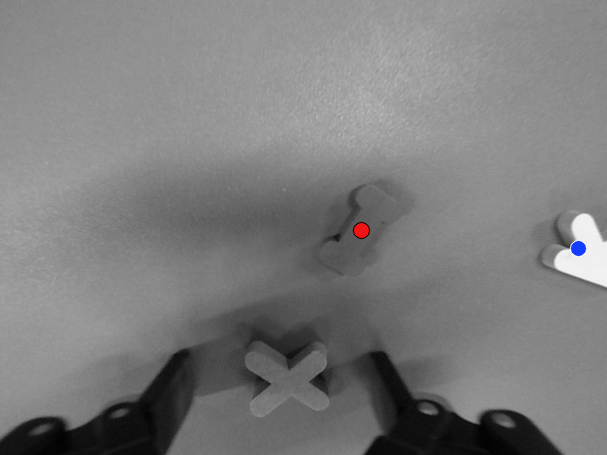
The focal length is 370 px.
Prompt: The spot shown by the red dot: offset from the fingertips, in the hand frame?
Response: It needs 1.2 inches to the right, 2.5 inches up and 1.1 inches back.

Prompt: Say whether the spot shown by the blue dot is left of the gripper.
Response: no

